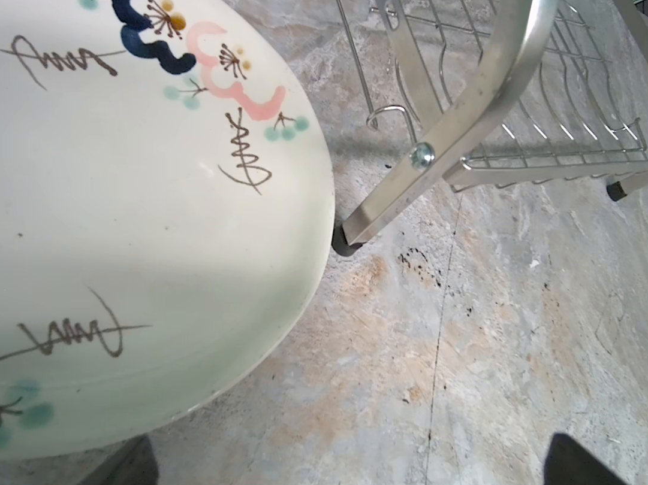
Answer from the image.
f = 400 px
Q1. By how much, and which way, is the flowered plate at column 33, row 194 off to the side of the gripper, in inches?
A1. Roughly 4.6 inches to the left for the flowered plate at column 33, row 194.

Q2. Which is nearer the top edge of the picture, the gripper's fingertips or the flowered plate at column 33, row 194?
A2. The flowered plate at column 33, row 194 is closer to the top edge than the gripper's fingertips.

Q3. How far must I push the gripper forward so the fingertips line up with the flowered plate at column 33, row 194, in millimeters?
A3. The flowered plate at column 33, row 194 is 79 millimeters ahead.

